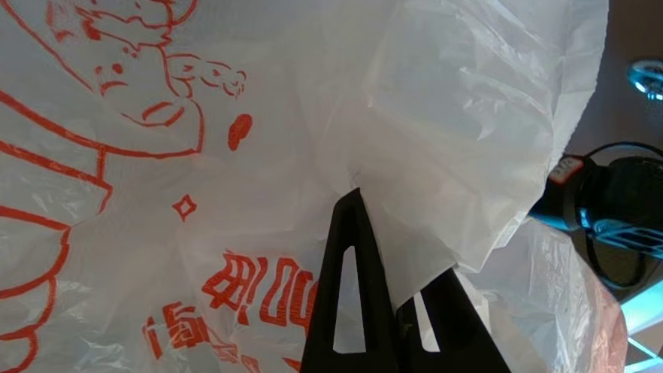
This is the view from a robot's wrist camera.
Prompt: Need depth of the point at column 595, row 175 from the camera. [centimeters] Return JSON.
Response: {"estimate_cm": 48.6}

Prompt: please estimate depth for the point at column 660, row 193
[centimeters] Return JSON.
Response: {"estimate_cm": 43.3}

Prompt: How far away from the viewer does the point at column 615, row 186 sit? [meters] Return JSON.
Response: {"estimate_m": 0.463}

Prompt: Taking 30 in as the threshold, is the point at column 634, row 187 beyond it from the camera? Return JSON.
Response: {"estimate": false}

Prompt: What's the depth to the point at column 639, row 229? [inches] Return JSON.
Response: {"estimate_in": 17.3}

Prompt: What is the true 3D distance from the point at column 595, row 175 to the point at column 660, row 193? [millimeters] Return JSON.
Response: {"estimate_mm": 64}

